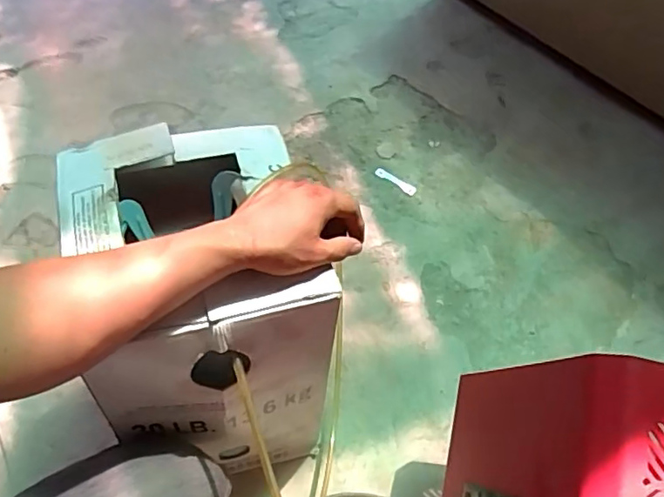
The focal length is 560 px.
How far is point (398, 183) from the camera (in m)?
1.149
